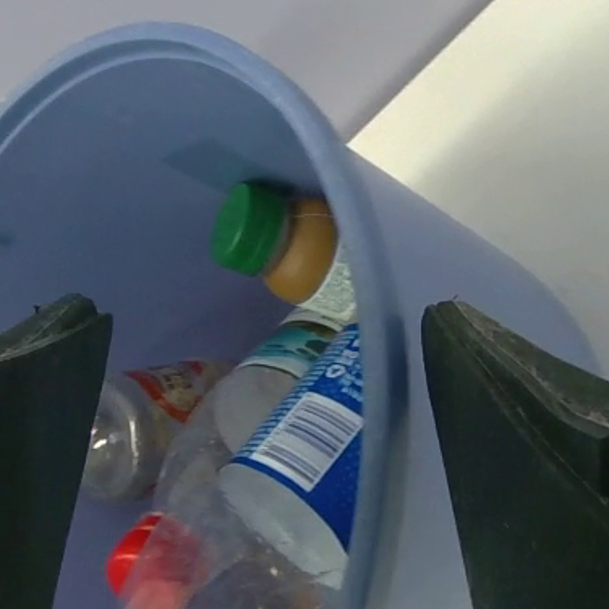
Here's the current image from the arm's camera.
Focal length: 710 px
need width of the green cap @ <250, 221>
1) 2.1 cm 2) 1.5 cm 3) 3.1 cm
3)
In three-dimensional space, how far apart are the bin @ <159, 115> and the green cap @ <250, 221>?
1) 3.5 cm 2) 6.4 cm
2)
